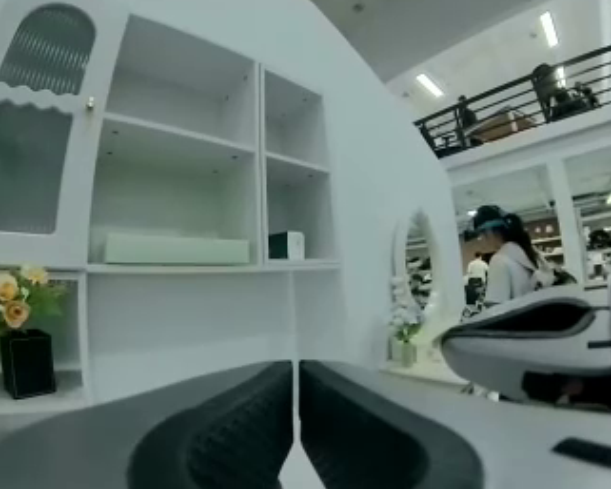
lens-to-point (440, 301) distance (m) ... 1.86
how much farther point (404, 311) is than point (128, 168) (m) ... 0.58
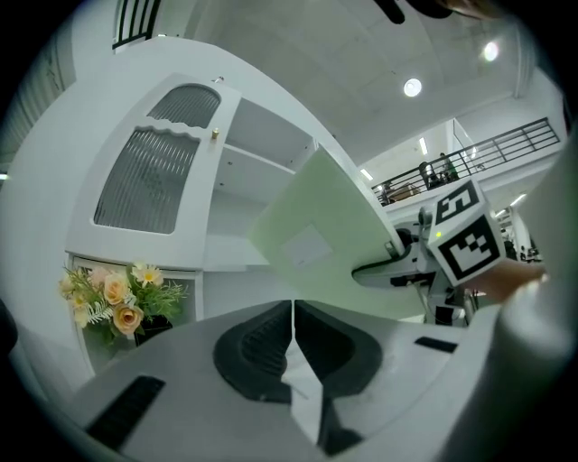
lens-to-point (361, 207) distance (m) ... 0.15
